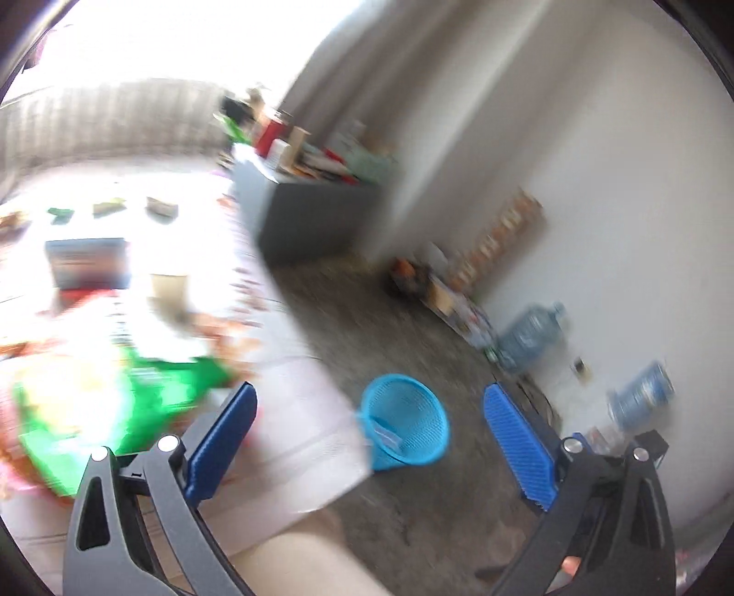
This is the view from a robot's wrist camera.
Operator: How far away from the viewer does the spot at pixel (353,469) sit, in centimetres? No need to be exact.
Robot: around 26 cm
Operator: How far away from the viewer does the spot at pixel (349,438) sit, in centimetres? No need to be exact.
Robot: around 28 cm
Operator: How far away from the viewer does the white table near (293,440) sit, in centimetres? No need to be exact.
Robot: around 25 cm
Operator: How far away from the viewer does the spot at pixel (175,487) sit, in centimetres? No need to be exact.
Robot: around 5 cm
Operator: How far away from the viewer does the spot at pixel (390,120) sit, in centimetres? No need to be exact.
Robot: around 118 cm
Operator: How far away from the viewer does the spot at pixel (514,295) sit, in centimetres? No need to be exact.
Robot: around 154 cm
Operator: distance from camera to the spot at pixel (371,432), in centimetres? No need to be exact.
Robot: around 59 cm
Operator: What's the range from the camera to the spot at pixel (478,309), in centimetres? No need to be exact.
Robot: around 163 cm
